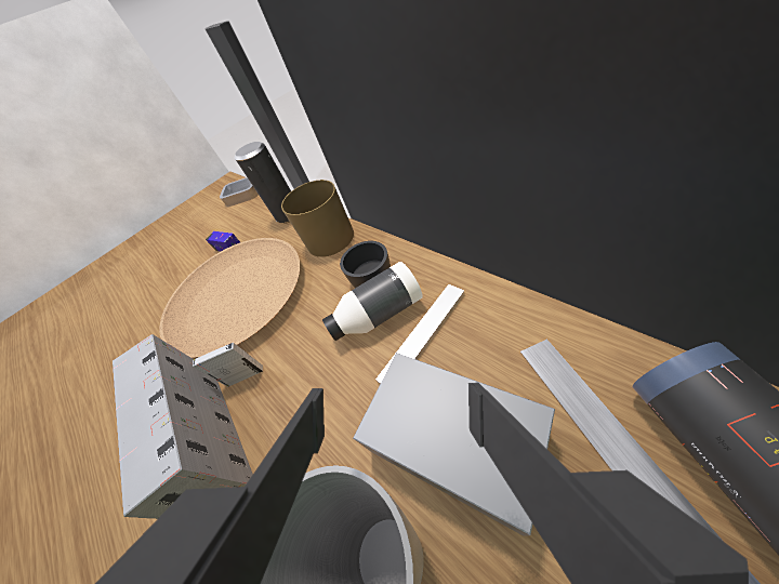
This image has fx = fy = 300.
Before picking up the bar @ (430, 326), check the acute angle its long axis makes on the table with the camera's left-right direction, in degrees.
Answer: approximately 51°
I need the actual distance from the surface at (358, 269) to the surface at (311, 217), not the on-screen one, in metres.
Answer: approximately 0.10 meters
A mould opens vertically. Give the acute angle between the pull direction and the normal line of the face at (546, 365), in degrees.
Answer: approximately 0°
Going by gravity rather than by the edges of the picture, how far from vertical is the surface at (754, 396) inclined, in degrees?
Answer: approximately 87°
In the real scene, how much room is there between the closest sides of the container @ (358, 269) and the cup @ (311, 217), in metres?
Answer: approximately 0.05 meters
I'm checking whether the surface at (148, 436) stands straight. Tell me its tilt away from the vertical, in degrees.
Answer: approximately 90°
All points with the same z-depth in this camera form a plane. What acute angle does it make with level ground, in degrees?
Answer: approximately 41°
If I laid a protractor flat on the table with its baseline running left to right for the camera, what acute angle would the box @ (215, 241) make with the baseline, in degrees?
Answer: approximately 23°
